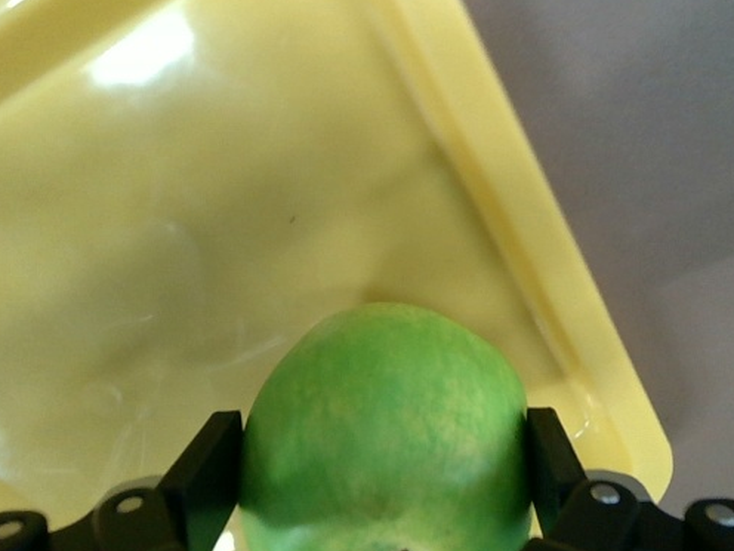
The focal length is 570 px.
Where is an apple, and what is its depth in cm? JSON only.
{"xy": [385, 437], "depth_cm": 12.4}
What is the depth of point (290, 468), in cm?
12.4
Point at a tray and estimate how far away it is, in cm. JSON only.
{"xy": [167, 203], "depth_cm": 18.4}
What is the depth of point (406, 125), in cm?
17.1
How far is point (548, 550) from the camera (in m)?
0.086
